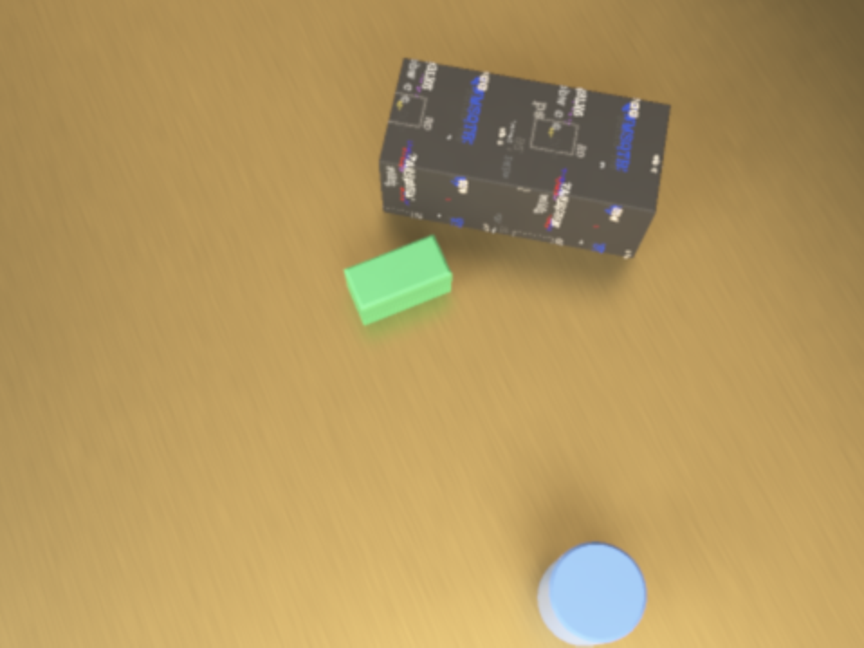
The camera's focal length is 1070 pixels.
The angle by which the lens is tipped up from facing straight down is 18 deg.
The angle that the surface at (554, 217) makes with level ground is 90 deg.
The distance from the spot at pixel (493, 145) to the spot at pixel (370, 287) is 3.5 in.
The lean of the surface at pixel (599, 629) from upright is 88 deg.
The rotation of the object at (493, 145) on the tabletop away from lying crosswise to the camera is 11 deg.
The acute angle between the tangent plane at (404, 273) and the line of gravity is 90 deg.
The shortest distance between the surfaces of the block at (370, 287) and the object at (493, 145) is 0.7 in.
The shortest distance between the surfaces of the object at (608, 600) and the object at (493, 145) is 5.9 in.
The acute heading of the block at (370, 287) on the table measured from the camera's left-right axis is 23 deg.
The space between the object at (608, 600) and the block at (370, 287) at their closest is 5.5 in.
